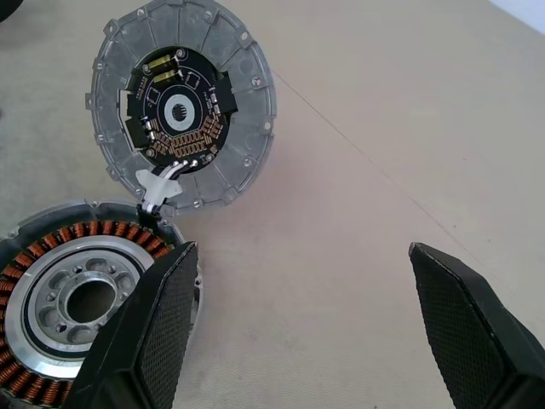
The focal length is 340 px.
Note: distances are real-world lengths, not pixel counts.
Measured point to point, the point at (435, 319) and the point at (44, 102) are 24.1cm apart.
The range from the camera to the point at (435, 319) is 8.6cm.
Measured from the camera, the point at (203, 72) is 14.3cm away.
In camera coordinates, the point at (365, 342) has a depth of 16.6cm.
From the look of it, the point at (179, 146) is 15.3cm from the camera.
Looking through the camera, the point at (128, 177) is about 15.8cm away.
